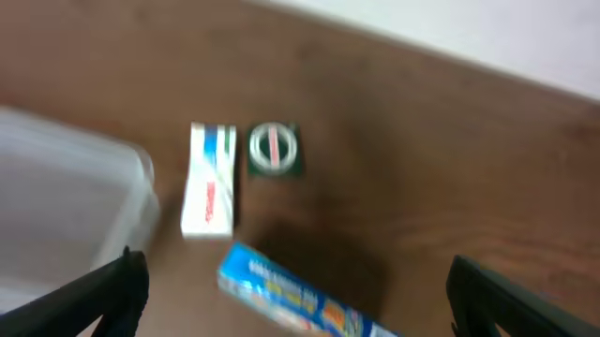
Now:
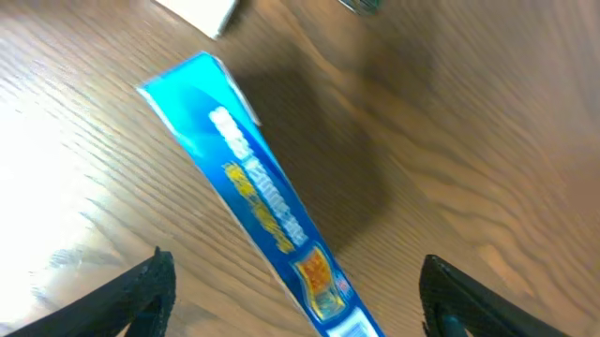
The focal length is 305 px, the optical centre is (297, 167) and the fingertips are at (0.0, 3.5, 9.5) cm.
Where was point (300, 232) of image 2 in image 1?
[315, 296]
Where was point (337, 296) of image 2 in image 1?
[354, 323]
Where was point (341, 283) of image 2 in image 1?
[353, 315]
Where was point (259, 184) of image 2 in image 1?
[282, 284]
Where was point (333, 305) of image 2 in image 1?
[356, 328]
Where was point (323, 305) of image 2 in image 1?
[351, 331]
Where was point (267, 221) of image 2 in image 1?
[295, 299]
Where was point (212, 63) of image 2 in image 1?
[239, 247]
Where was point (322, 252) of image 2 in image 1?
[331, 301]
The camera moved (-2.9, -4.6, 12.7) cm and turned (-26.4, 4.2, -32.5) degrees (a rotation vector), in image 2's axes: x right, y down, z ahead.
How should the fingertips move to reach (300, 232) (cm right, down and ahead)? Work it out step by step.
Match in image 1: (315, 296)
Lens distortion: small
Without the rotation = (315, 296) rotated by (26.4, -4.2, 32.5) degrees = (264, 140)
Parallax in y = 140 - 232 = -92 px
Pixels from centre = 140 - 167 = -27 px
Depth = (focal length * move down - pixels from centre * move ahead) / parallax = (305 * (-4.6) - (-27) * 12.7) / (-92) = (-1403 - (-342.9)) / (-92) = -1060.1 / (-92) = 11.5 cm
Right of the camera = (x - centre x) * depth / focal length = (300 - 297) * 11.5 / 305 = 0.1 cm
Down from the camera = (y - centre y) * depth / focal length = (232 - 167) * 11.5 / 305 = 2.5 cm
From the fingertips = (right, down, depth) - fingertips = (0.1, 2.5, 11.5) - (0.0, 3.5, 9.5) = (0.1, -1.0, 2.0) cm
If I closed now, would that point be between the fingertips? no
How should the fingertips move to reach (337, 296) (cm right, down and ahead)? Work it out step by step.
Match in image 1: (354, 323)
Lens distortion: small
Without the rotation = (354, 323) rotated by (26.4, -4.2, 32.5) degrees = (282, 176)
Parallax in y = 176 - 296 = -120 px
Pixels from centre = 176 - 167 = 9 px
Depth = (focal length * move down - pixels from centre * move ahead) / parallax = (305 * (-4.6) - 9 * 12.7) / (-120) = (-1403 - 114.3) / (-120) = -1517.3 / (-120) = 12.6 cm
Right of the camera = (x - centre x) * depth / focal length = (337 - 297) * 12.6 / 305 = 1.7 cm
Down from the camera = (y - centre y) * depth / focal length = (296 - 167) * 12.6 / 305 = 5.3 cm
From the fingertips = (right, down, depth) - fingertips = (1.7, 5.3, 12.6) - (0.0, 3.5, 9.5) = (1.7, 1.8, 3.1) cm
If I closed now, would that point be between the fingertips? no
